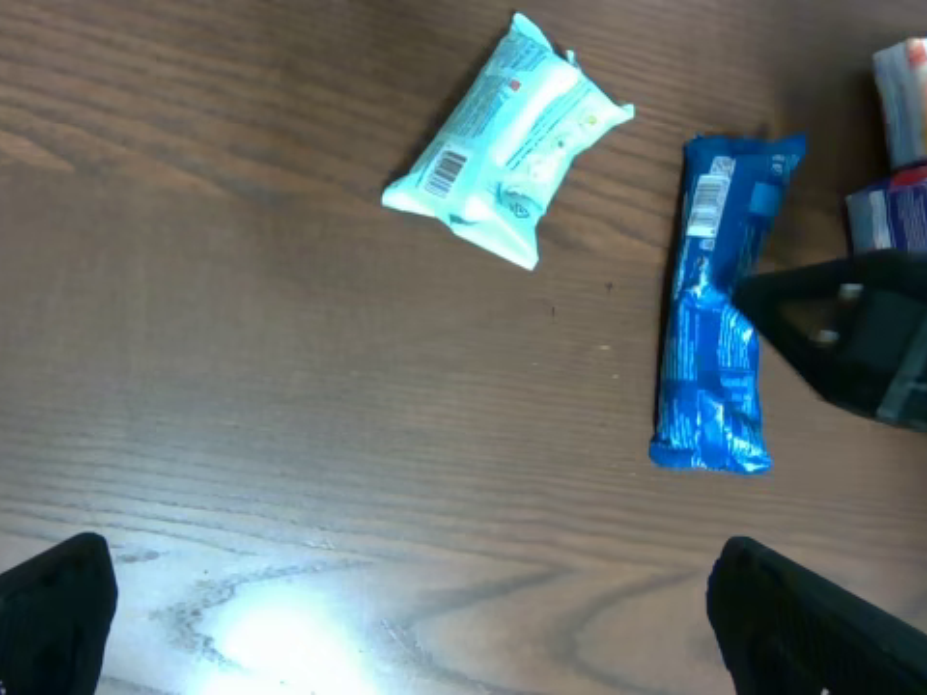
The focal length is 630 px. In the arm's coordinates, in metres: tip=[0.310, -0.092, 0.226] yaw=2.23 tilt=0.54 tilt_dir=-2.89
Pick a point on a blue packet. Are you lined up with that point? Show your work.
Blue packet: pixel (736, 180)
Where the gripper would land: (300, 427)
Gap right in the image ≈ 0.230 m
Gap up in the image ≈ 0.137 m
Image right, in the arm's axes = (cos(yaw), sin(yaw)) = (cos(2.23), sin(2.23)) = (-0.612, 0.790)
Image up, in the arm's axes = (-sin(yaw), cos(yaw)) = (-0.790, -0.612)
Move = gap right * image right + gap up * image up = 0.230 * (-0.612, 0.790) + 0.137 * (-0.790, -0.612) = (-0.249, 0.098) m
Target = tip + move = (0.310, -0.092) + (-0.249, 0.098) = (0.061, 0.006) m
Length of the move = sqrt((-0.249)^2 + 0.098^2) = 0.268 m
Lined up (within 0.02 m)? 0.268 >= 0.02, so no
